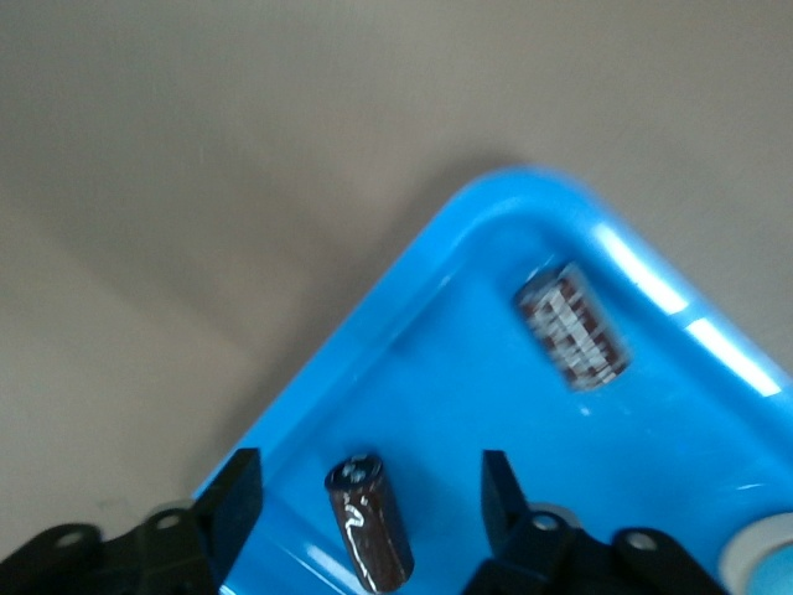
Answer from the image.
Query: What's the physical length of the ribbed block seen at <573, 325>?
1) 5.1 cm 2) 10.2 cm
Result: 1
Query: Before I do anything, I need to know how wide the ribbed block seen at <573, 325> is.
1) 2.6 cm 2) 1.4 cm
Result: 1
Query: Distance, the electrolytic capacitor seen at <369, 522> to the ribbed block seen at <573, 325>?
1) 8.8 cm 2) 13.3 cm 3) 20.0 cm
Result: 2
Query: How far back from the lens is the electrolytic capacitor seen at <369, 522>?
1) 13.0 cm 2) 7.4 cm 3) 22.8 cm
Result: 3
